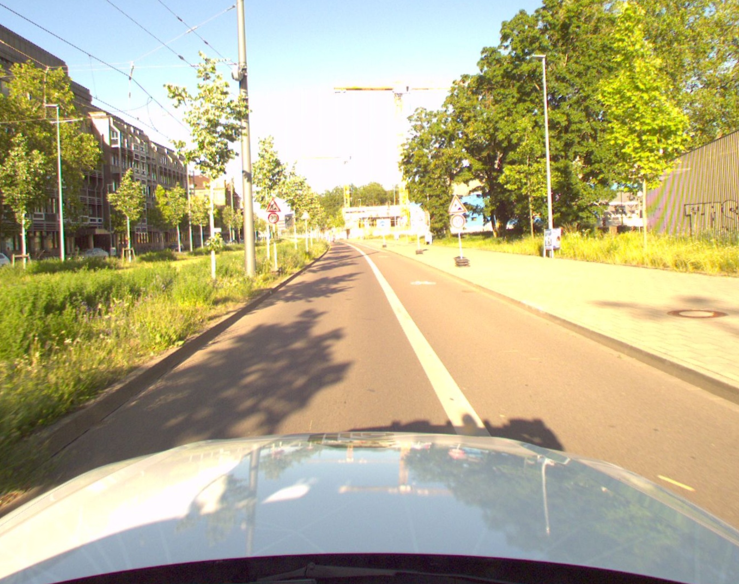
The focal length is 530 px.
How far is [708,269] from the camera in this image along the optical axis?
13.7 m

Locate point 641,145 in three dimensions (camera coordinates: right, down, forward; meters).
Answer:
(9.52, -5.10, 18.67)

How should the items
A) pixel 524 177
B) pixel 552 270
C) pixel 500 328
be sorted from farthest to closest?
pixel 524 177, pixel 552 270, pixel 500 328

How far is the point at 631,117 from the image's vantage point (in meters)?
18.7

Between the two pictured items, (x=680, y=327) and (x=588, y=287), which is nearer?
(x=680, y=327)

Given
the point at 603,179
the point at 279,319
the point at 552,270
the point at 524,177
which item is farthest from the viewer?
the point at 603,179

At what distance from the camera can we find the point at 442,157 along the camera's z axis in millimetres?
46552

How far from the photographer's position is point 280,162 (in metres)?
22.9

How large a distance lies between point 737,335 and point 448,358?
3.61 meters

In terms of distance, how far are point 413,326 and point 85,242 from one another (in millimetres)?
79962

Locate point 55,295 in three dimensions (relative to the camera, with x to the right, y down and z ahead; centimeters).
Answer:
(-497, 6, 814)

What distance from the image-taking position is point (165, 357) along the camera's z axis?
6.19 m

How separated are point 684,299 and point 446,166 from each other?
140 ft

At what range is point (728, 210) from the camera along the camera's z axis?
24973mm

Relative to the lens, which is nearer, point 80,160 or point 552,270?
point 552,270

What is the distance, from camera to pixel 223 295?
1211 centimetres

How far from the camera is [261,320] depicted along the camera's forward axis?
9.71 metres

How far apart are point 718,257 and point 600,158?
19175 mm

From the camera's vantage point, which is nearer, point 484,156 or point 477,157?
point 484,156

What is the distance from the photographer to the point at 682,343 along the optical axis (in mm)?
6647

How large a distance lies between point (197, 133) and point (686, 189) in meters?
26.0

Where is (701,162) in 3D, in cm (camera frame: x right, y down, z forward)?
(1644, -644, 2668)

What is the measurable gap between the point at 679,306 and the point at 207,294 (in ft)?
28.0
